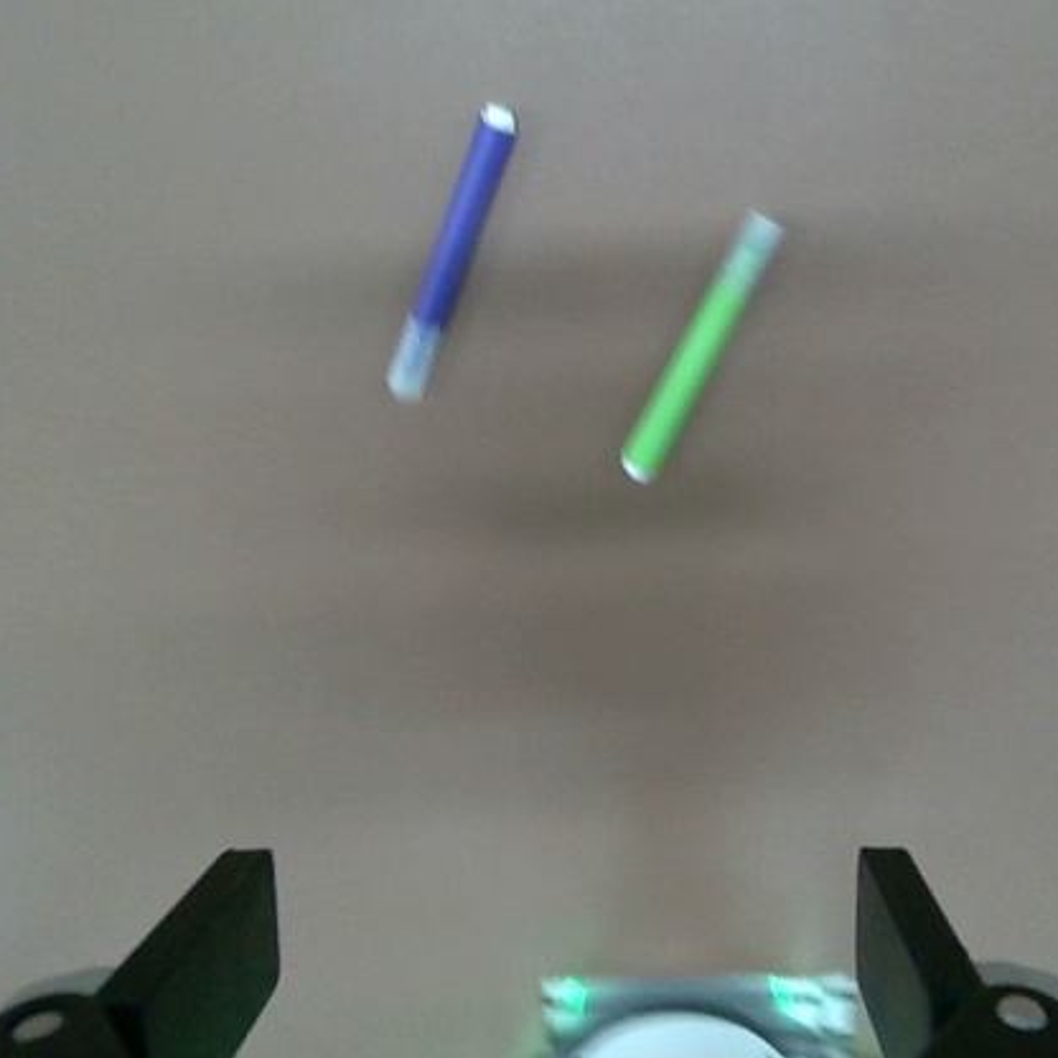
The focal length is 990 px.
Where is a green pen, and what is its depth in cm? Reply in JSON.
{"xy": [710, 329], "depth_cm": 44.2}
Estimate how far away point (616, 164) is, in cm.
41.7
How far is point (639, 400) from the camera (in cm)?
46.3
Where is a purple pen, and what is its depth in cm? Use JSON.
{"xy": [497, 130], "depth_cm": 40.7}
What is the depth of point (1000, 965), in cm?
62.6
